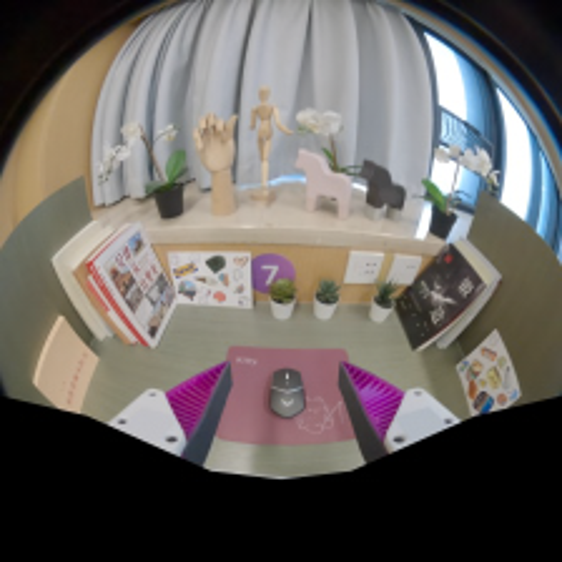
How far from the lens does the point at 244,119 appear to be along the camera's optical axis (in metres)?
0.575

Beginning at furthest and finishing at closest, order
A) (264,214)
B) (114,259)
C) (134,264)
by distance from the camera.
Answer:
(264,214)
(134,264)
(114,259)

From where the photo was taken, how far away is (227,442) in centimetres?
29.5

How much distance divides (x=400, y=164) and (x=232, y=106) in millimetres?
663

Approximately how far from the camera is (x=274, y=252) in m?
0.492

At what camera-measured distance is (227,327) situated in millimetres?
507

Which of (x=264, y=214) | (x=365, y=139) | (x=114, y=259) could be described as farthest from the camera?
(x=365, y=139)

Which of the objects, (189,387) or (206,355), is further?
(206,355)

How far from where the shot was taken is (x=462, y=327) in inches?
15.44

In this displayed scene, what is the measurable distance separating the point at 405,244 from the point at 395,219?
0.331 ft

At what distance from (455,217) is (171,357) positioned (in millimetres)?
807

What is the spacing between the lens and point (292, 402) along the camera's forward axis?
0.331 meters

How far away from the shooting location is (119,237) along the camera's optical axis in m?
0.367

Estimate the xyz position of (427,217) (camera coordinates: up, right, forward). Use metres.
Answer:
(0.222, 0.513, 0.621)

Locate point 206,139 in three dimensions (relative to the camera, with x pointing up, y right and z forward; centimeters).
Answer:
(30.7, -16.2, 38.5)

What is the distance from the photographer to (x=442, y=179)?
86.8 cm

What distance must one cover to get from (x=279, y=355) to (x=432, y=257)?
0.468 m

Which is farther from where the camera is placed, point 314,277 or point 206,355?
point 314,277

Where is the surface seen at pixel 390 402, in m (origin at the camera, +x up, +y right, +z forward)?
(-0.065, 0.057, 0.092)

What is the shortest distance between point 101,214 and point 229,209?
610 mm

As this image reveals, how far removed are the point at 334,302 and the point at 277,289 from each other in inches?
5.54

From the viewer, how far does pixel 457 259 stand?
1.330ft

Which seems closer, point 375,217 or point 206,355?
point 206,355
